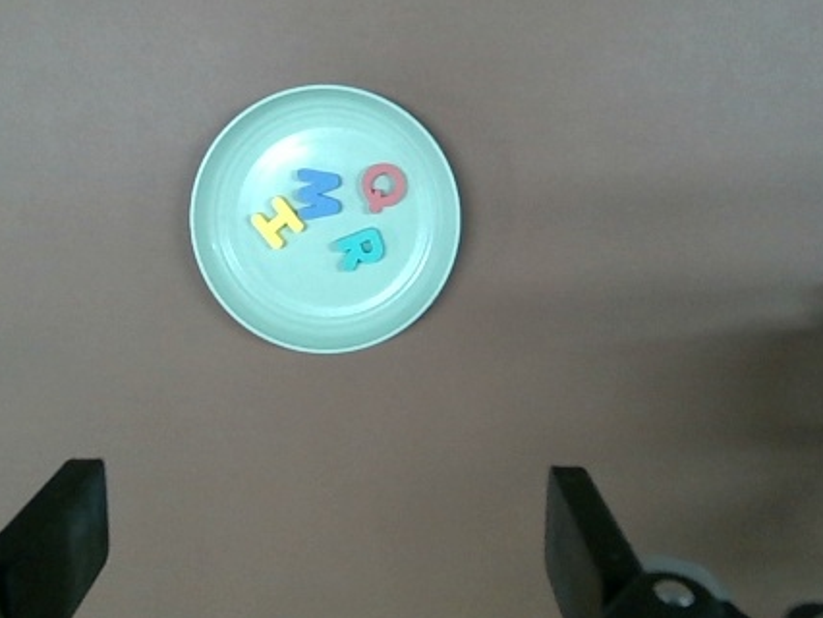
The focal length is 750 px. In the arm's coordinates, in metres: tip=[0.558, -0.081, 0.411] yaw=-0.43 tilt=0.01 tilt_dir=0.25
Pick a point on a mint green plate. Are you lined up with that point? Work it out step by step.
Mint green plate: at (350, 279)
Going straight down, the gripper lands at: (359, 257)
Offset right in the image ~ -0.007 m
Offset up in the image ~ -0.016 m
Image right, in the arm's axes = (cos(yaw), sin(yaw)) = (cos(-0.43), sin(-0.43)) = (0.909, -0.417)
Image up, in the arm's axes = (-sin(yaw), cos(yaw)) = (0.417, 0.909)
Move = offset right * image right + offset up * image up = -0.007 * (0.909, -0.417) + (-0.016) * (0.417, 0.909) = (-0.013, -0.012) m
Target = tip + move = (0.558, -0.081) + (-0.013, -0.012) = (0.545, -0.093) m
Length of the move = sqrt((-0.013)**2 + (-0.012)**2) = 0.018 m
Lined up (within 0.02 m)? 0.018 < 0.02, so yes
